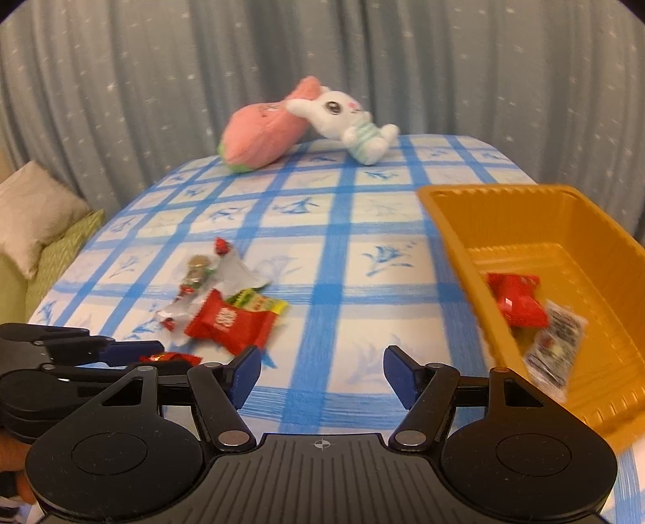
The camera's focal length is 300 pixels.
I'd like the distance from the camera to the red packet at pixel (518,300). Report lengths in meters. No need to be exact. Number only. 0.19
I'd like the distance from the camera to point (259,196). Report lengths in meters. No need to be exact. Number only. 0.45
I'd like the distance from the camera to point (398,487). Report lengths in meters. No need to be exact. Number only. 0.04
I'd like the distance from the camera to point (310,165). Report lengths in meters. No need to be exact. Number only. 0.54
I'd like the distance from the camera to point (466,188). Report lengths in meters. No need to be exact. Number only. 0.27
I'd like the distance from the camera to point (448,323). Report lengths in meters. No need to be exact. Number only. 0.23
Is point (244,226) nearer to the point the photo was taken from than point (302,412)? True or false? false
